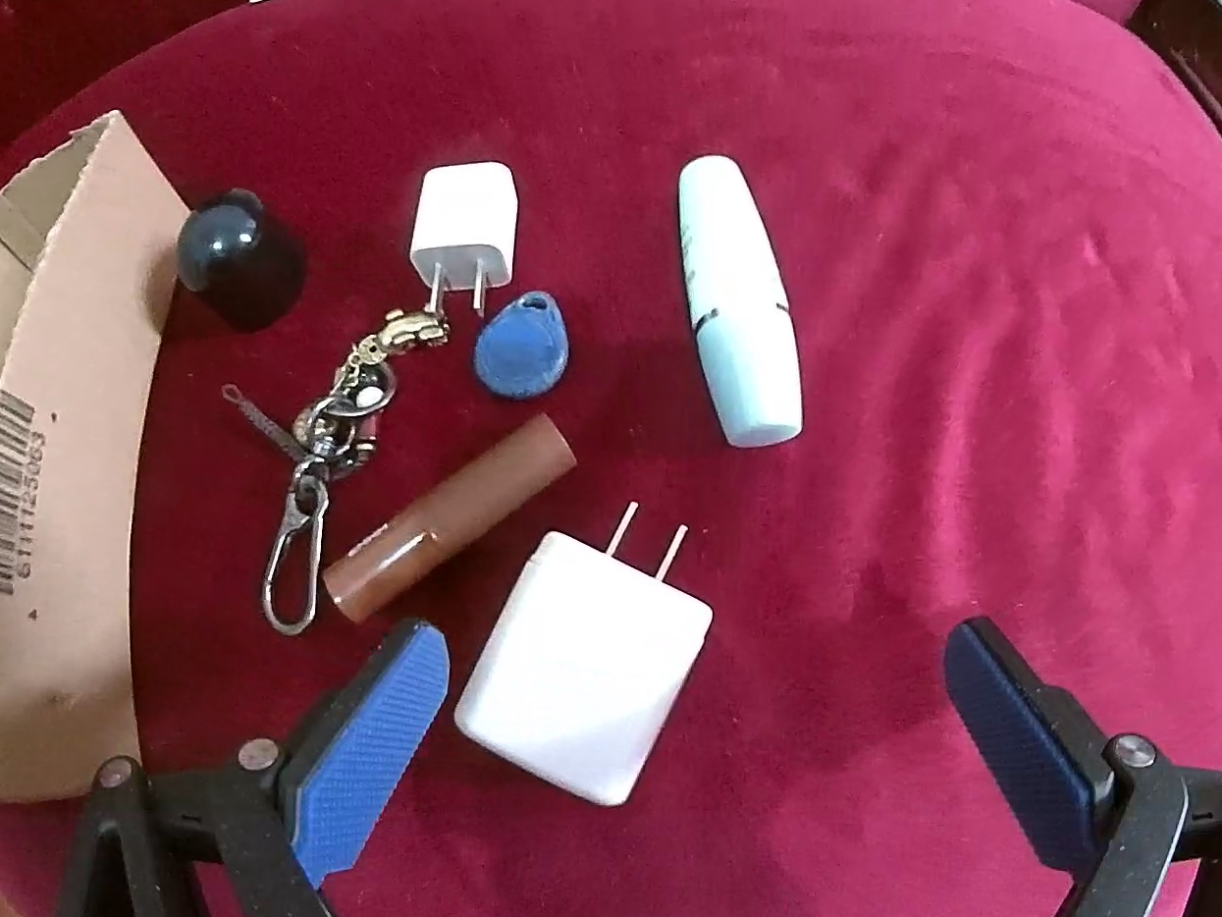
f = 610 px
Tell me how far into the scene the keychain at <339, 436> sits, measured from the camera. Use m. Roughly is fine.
0.15 metres
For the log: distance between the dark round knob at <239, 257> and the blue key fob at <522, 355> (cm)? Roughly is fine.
10 centimetres
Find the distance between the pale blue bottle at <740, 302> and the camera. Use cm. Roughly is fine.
15 centimetres
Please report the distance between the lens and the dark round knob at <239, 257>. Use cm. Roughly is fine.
13 centimetres
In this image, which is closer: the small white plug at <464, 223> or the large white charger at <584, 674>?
The large white charger
